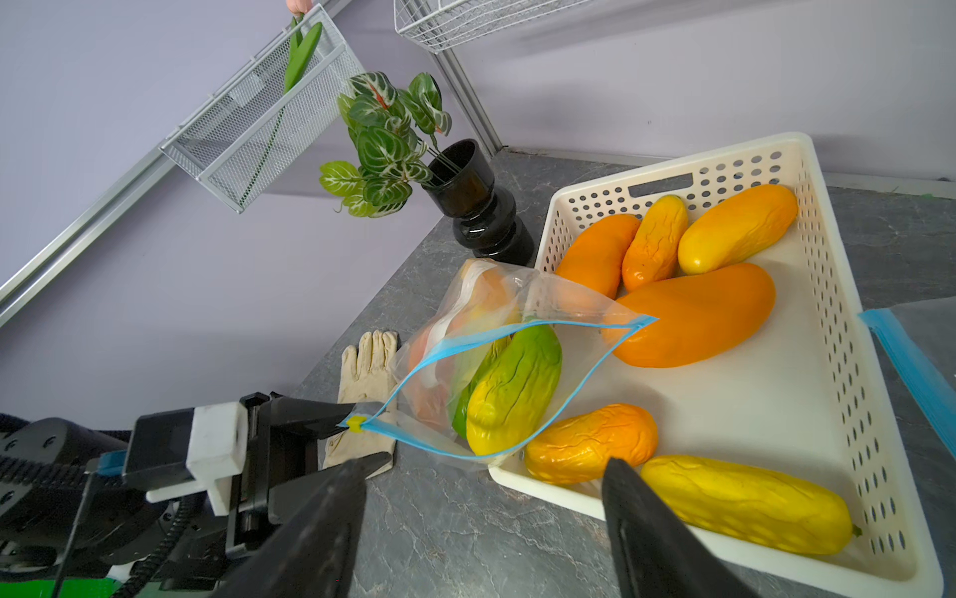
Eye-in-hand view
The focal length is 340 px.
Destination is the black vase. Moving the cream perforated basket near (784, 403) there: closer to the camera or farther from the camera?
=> farther
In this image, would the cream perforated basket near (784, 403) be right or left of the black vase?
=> right
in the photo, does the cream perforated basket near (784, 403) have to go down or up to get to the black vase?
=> up
